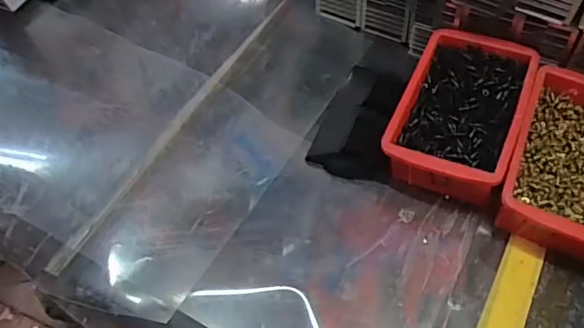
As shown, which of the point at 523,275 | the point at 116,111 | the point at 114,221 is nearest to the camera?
the point at 523,275

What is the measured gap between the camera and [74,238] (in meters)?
0.445

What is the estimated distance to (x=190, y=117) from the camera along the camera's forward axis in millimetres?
490

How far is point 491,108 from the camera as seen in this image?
43.1 centimetres

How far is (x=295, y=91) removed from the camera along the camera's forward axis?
0.495m

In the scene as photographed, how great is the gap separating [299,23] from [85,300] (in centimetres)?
32.4

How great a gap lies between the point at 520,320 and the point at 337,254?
0.475 ft

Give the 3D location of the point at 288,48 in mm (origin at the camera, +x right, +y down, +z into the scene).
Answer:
(-2, -116, 527)

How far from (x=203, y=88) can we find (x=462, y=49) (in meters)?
0.243

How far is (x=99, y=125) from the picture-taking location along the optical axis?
0.482 metres

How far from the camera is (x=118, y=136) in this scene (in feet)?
1.573

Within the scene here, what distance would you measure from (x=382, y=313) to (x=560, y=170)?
181mm

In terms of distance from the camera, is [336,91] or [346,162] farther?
[336,91]

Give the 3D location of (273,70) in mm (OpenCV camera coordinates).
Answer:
(-17, -91, 508)

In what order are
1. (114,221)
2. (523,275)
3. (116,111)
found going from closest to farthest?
(523,275)
(114,221)
(116,111)

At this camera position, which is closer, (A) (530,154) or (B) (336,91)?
(A) (530,154)

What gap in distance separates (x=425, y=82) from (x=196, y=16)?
25.4cm

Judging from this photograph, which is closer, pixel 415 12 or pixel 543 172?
pixel 543 172

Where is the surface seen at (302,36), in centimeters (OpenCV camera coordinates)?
(1.2, -13.4, 54.7)

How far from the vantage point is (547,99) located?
0.424 meters

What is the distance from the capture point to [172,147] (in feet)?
1.570

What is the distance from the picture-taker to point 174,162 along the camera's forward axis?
1.545 ft

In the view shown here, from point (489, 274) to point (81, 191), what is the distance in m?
0.332
